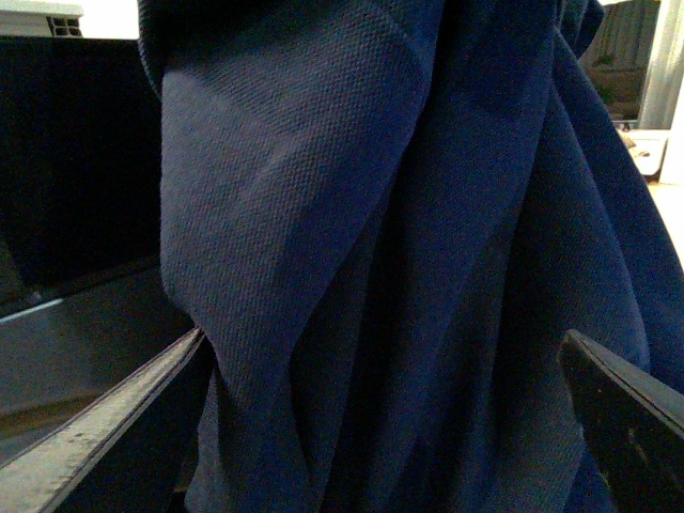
What's the depth to the point at (x=619, y=420)?
3 inches
How far does the point at (x=470, y=65) lie from the point of view of this shot?
4 inches
Is the point at (x=556, y=362) more than 3 inches from where the picture was taken? Answer yes or no.
yes
please estimate depth for the point at (x=246, y=439)
4 inches
How far does the camera sit from the point at (x=231, y=311)?
3 inches
